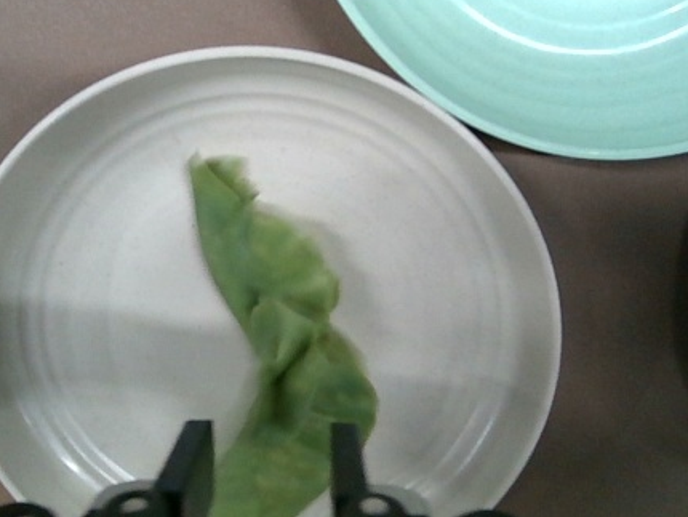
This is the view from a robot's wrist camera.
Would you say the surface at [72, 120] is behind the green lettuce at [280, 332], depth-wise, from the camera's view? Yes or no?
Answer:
no
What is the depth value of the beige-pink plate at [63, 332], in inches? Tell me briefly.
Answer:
The beige-pink plate at [63, 332] sits 8 inches from the camera.
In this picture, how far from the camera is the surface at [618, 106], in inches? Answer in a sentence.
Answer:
The distance between the lens and the surface at [618, 106] is 8 inches.
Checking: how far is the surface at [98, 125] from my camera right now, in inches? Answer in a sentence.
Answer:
Seen from the camera, the surface at [98, 125] lies at a depth of 7 inches.
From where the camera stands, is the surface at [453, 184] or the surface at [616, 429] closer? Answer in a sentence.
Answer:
Of the surface at [453, 184] and the surface at [616, 429], the one in front from the camera's view is the surface at [453, 184].
